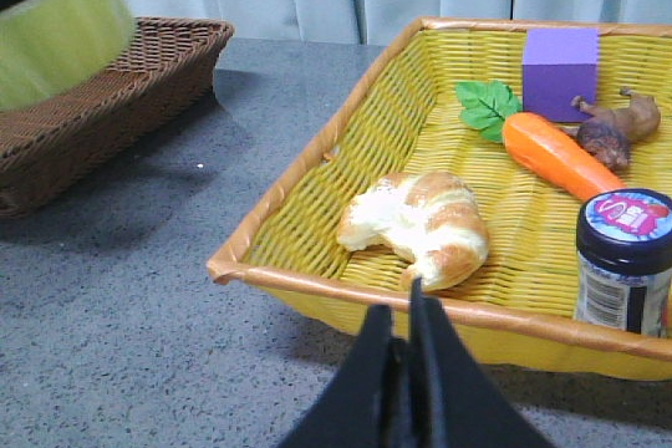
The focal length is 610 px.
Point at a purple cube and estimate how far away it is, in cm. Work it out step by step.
Location: (560, 55)
Endpoints: (523, 74), (596, 74)
Apparent span = 596 − 523 = 73 px
Actual span ≈ 5.8 cm
Distance = focal length × actual span / apparent span = 610 × 5.8 / 73 = 48.5 cm
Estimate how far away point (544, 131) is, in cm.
46.5
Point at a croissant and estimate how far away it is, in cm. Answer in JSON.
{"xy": [424, 217], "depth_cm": 36.9}
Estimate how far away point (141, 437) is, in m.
0.304
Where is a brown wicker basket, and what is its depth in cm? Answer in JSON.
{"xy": [54, 140], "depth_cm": 44.9}
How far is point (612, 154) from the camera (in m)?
0.458
